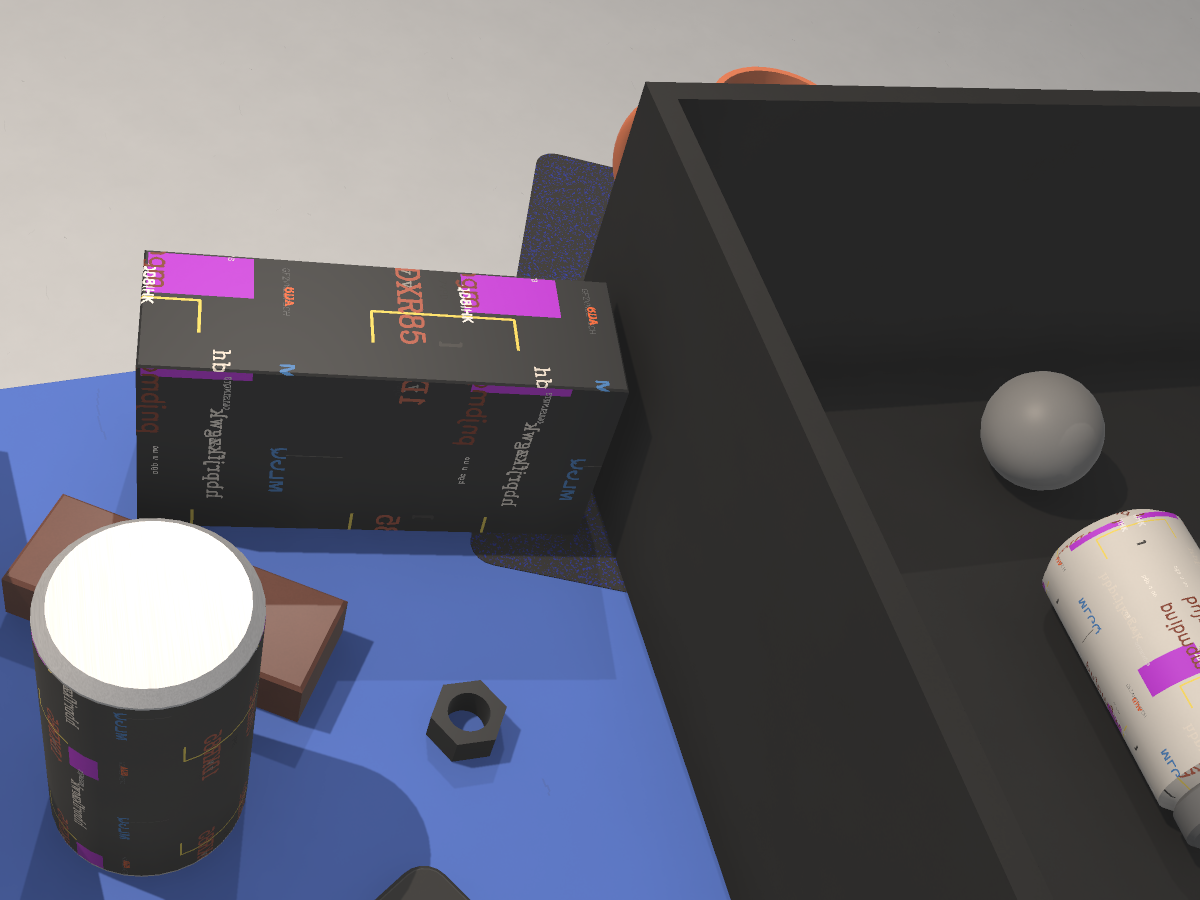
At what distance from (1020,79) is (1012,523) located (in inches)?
64.57

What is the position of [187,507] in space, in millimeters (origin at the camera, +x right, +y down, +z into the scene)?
(-163, 23, 578)

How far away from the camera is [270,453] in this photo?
559 millimetres

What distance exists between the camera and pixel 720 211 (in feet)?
1.71

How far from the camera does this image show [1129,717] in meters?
0.60

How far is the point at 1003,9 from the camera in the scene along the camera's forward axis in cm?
228.5

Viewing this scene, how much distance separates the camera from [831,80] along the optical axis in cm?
204.6

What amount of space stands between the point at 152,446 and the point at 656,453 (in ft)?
0.63

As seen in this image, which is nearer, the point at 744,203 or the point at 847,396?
the point at 744,203

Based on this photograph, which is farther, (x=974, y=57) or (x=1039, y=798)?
(x=974, y=57)

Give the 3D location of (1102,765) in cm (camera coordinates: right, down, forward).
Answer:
(21.1, 13.3, 61.5)

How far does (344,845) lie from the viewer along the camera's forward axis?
0.52m

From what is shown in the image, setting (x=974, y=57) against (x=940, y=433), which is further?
(x=974, y=57)

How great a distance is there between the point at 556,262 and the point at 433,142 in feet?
3.52

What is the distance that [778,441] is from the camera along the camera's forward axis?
479 mm

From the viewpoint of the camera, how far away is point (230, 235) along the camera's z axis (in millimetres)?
1582

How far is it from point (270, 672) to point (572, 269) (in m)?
0.29
